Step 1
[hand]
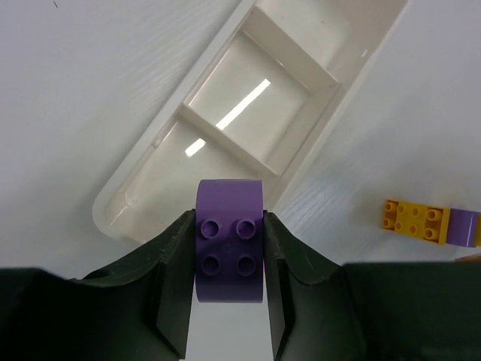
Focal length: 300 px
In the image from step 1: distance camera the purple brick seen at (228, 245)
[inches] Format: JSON {"value_in": 5.3}
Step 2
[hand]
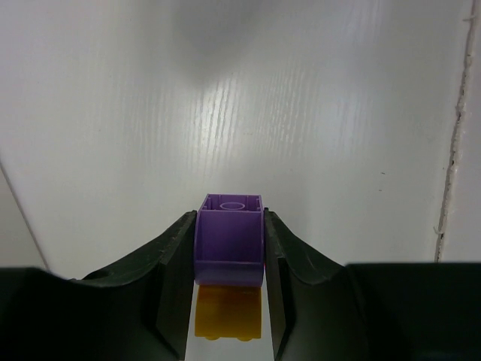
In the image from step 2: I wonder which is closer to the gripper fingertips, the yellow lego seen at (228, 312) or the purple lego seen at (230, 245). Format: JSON {"value": "purple lego"}
